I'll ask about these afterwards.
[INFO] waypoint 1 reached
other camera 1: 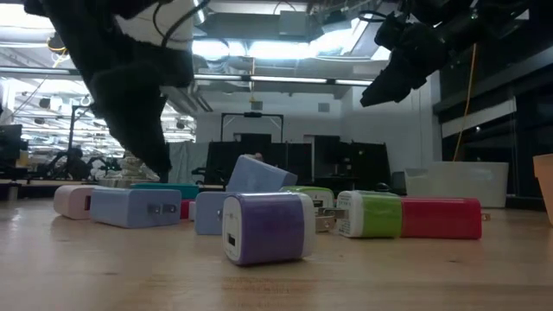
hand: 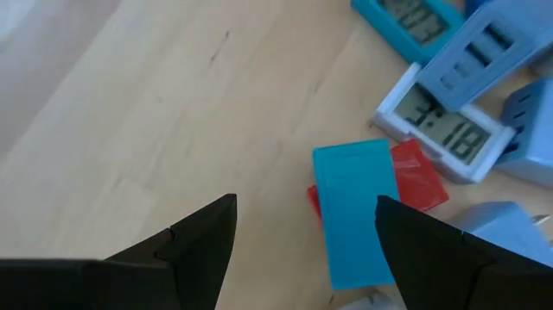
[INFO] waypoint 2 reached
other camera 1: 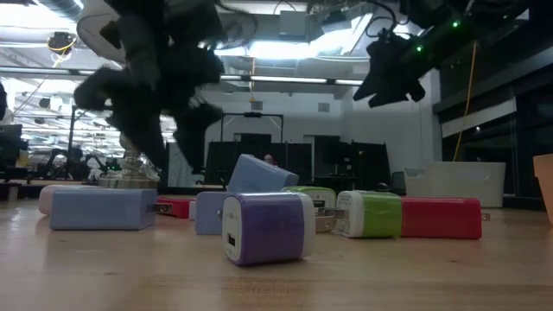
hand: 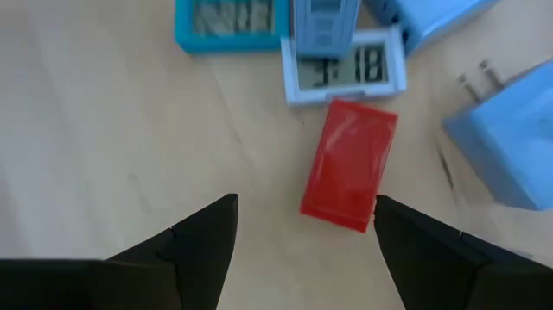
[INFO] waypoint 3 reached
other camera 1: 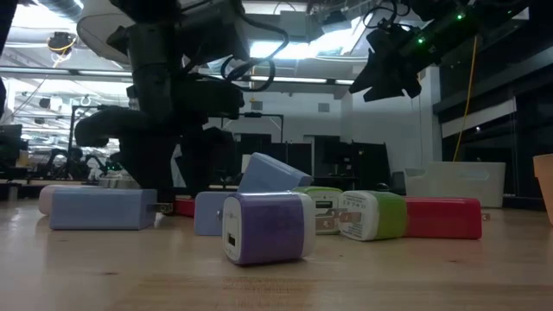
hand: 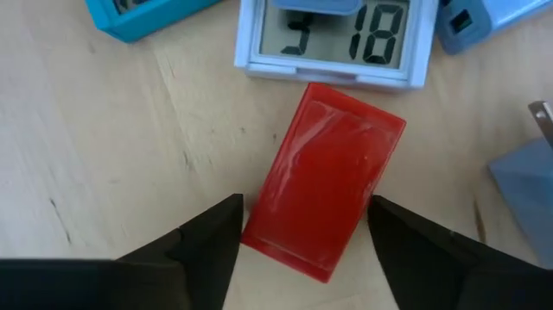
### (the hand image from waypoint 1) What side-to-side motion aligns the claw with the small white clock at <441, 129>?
Roughly 0.073 meters to the right for the small white clock at <441, 129>.

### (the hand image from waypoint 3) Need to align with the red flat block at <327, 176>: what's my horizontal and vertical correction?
Jog 0.004 meters to the right and 0.021 meters up.

